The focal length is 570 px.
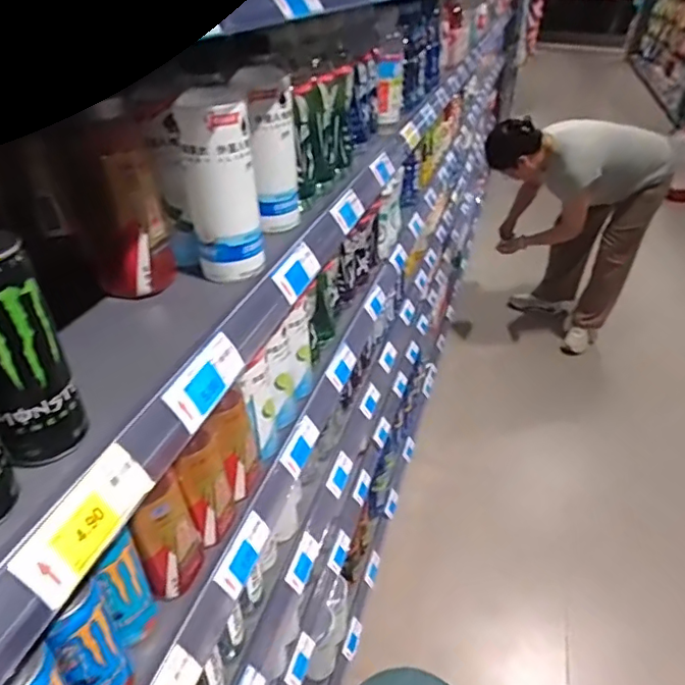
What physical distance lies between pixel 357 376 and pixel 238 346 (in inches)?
30.98

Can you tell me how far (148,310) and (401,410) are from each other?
1386 mm

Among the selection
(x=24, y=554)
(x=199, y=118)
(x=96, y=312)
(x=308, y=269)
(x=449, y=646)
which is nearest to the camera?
(x=24, y=554)

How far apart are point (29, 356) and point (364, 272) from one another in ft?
2.80

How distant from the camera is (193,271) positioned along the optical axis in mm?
625

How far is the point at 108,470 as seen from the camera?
0.39 m

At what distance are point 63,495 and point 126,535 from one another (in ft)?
0.54

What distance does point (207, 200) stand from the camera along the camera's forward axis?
0.55 meters

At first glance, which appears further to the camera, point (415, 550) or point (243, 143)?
point (415, 550)

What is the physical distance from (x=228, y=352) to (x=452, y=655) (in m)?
1.27

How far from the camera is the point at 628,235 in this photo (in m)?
2.56

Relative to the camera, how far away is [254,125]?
0.64 m

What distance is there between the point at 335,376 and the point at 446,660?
0.95m

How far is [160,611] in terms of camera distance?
585mm

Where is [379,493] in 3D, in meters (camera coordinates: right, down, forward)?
(0.108, 0.439, 1.662)

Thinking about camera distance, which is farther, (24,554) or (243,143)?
(243,143)

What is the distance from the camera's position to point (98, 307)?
56.1cm

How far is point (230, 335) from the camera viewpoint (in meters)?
0.53

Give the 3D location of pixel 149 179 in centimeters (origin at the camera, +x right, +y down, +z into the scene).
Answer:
(-18.4, -15.5, 54.7)

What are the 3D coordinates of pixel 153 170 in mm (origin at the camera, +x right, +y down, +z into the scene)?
(-181, -165, 549)

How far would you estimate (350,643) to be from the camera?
141.3 centimetres

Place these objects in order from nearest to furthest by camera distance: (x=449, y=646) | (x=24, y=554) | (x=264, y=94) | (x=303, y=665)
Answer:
(x=24, y=554)
(x=264, y=94)
(x=303, y=665)
(x=449, y=646)
